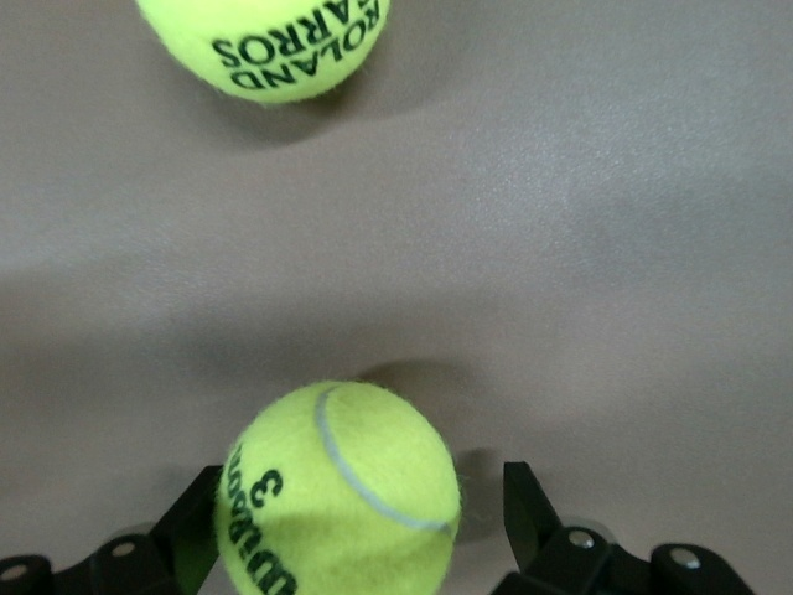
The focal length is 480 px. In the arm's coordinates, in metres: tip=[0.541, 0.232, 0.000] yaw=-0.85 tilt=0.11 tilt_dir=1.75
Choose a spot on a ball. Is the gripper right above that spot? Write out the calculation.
Ball: at (337, 497)
Where the gripper would land: (367, 474)
Gap right in the image ≈ 0.002 m
Gap up in the image ≈ 0.018 m, ignoring height (the point only appears below the landing spot because of the viewpoint)
Image right, in the arm's axes = (cos(yaw), sin(yaw)) = (cos(-0.85), sin(-0.85)) = (0.660, -0.751)
Image up, in the arm's axes = (-sin(yaw), cos(yaw)) = (0.751, 0.660)
Move = gap right · image right + gap up · image up = 0.002 · (0.660, -0.751) + 0.018 · (0.751, 0.660) = (0.015, 0.010) m
Target = tip + move = (0.541, 0.232) + (0.015, 0.010) = (0.556, 0.242) m
Length of the move = √(0.015² + 0.010²) = 0.018 m
Lined up (within 0.02 m)? 0.018 < 0.02, so yes
